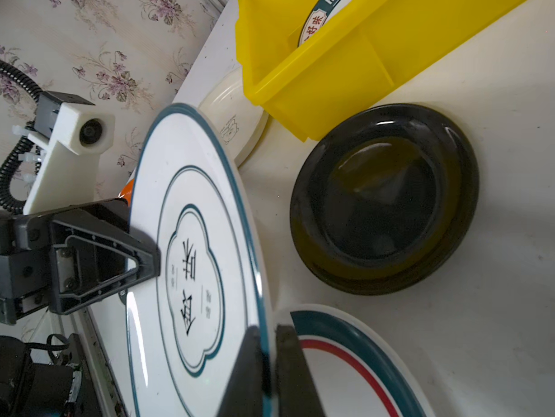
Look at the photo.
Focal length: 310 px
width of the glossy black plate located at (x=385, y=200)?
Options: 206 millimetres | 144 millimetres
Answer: 144 millimetres
